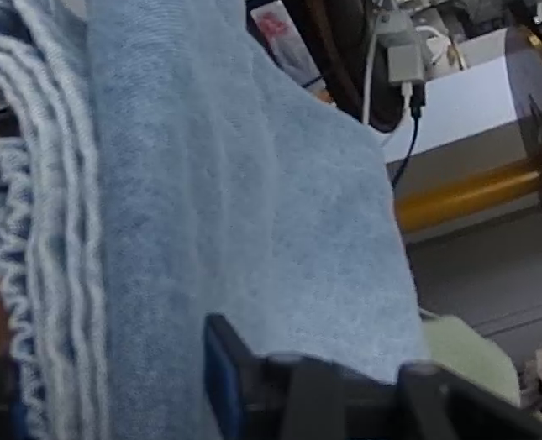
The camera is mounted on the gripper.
Tell me how far into the scene the spot at pixel (510, 72) sits, measured from the camera.
Answer: 1.32m
How far away does the spot at pixel (82, 61) sit from the point where this was shot?
Answer: 0.14m
farther from camera: the spot at pixel (490, 89) or the spot at pixel (511, 341)?
Answer: the spot at pixel (511, 341)
If you measured straight from the spot at pixel (450, 130) to the spot at pixel (511, 341) with a ruler, what would you get?
Answer: 1.15m
Camera-to-spot at pixel (450, 130) range?
Answer: 2.12m
Check whether the distance from the camera to the spot at pixel (470, 71) exceeds 1.5m.
Answer: yep
What's the range from the camera to the spot at pixel (71, 343)?
Answer: 0.12m
